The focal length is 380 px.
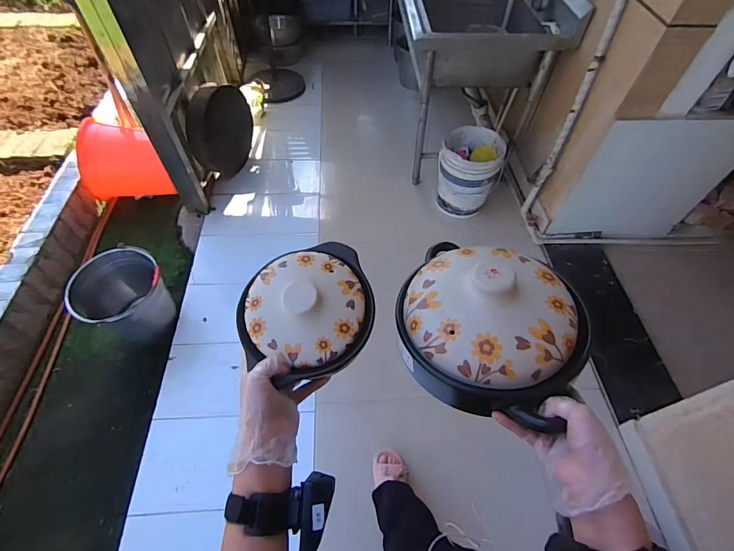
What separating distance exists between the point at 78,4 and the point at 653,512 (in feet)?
7.98

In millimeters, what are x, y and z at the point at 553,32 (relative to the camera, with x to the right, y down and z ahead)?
(750, -975, 1507)

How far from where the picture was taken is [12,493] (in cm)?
123.3

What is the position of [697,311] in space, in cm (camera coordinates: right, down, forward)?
(146.8, 15.9, 166.7)

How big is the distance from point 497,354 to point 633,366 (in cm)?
134.0

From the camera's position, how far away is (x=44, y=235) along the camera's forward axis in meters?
1.59

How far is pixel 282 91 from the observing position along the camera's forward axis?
2471 millimetres

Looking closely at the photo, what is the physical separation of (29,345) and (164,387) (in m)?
0.54

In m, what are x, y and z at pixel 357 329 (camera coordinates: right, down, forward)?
(-0.012, 0.065, 0.451)

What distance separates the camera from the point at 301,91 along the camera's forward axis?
252.7 centimetres

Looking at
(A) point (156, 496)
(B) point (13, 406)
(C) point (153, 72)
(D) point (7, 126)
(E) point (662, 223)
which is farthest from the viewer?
(D) point (7, 126)

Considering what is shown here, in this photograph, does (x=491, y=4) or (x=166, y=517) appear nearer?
(x=166, y=517)

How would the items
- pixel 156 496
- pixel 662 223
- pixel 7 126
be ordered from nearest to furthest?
pixel 156 496 → pixel 662 223 → pixel 7 126

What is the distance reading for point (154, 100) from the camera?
145.3cm

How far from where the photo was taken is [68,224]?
171.9 cm

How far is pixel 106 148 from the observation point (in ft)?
5.83

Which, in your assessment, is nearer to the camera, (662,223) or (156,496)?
(156,496)

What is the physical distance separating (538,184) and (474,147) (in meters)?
0.34

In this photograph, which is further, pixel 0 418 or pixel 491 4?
pixel 491 4

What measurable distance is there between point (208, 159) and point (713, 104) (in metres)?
2.10

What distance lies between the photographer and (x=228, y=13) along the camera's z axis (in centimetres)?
233.5

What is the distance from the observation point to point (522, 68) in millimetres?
1644

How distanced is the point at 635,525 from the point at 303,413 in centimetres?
116.0
